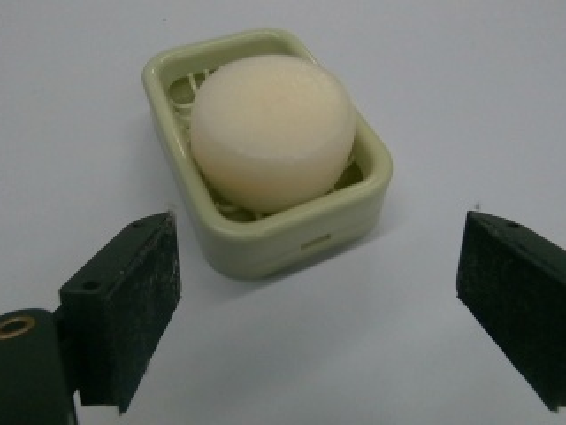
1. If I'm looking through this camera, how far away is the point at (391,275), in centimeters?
16.8 cm.
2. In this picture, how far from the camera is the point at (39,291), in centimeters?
15.9 cm.
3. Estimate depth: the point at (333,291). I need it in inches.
6.4 in.
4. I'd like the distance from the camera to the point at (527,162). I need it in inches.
8.1 in.
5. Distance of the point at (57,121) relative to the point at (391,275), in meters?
0.196 m.
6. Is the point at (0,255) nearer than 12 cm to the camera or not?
No.
